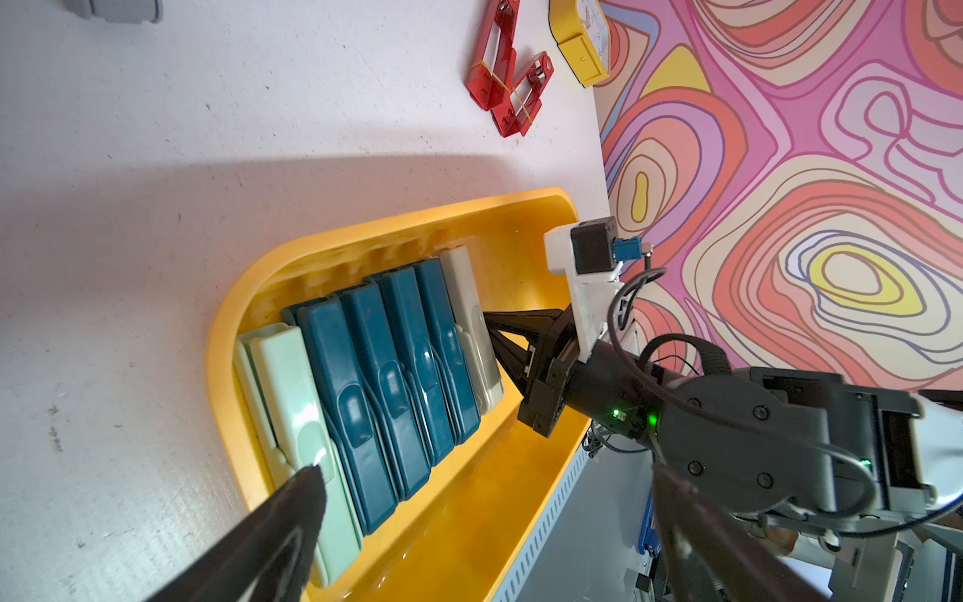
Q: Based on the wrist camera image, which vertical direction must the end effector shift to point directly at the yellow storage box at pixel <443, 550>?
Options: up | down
down

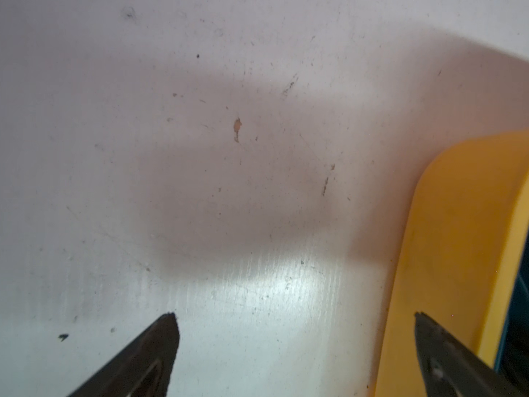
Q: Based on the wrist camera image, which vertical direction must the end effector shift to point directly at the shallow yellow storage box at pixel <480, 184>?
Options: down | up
up

